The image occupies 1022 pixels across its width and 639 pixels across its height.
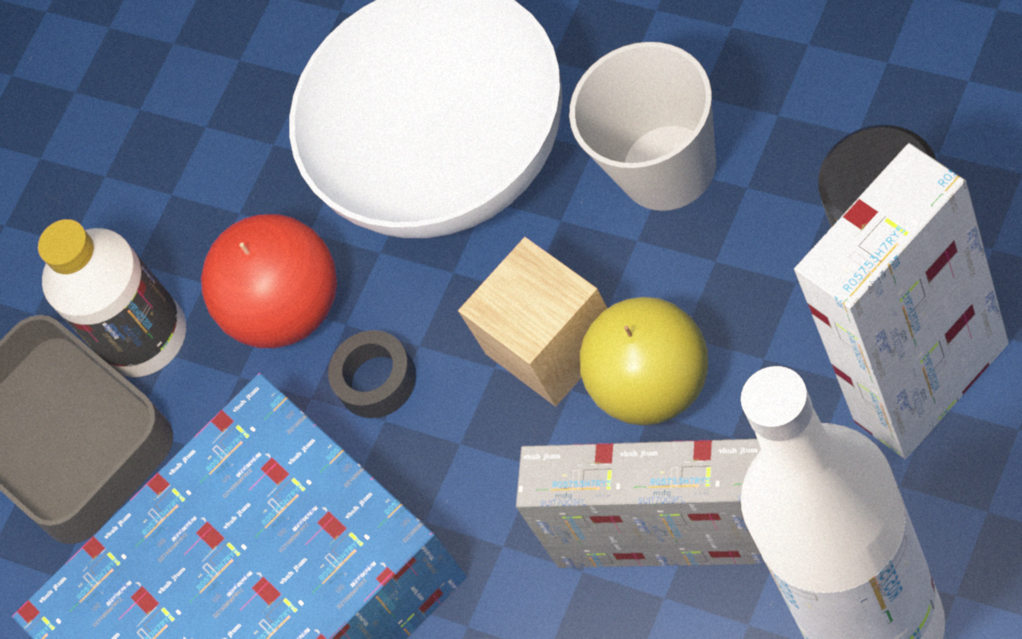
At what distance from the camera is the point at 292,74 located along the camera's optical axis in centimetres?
180.6

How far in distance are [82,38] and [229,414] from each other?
364 millimetres

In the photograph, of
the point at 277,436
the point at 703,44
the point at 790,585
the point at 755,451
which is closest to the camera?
the point at 790,585

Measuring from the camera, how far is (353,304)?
1.715m

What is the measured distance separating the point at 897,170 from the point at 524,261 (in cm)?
27.5

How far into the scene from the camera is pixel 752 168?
1.682 m

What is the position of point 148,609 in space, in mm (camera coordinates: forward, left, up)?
(1581, 206, -165)

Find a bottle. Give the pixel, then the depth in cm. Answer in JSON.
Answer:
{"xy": [832, 522], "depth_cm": 133.8}

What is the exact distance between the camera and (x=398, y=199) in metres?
1.733

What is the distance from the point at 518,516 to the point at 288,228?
0.224m

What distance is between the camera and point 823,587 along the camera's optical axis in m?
1.381

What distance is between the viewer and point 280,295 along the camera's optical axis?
165.6 cm

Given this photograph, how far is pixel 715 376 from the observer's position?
1.626 m

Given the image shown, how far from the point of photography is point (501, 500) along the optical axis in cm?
162.8

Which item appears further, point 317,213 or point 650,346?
point 317,213

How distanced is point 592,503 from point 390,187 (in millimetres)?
318

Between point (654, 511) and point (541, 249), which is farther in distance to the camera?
point (541, 249)

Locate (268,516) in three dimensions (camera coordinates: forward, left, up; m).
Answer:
(1.587, 0.138, -0.112)
